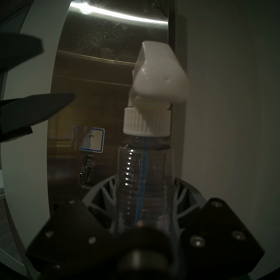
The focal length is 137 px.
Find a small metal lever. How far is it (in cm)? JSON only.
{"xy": [86, 171], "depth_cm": 33.0}
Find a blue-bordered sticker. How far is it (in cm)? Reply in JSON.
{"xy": [93, 140], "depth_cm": 32.6}
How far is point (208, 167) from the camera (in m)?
0.355
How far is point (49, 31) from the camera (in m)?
0.397
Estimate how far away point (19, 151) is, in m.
0.414
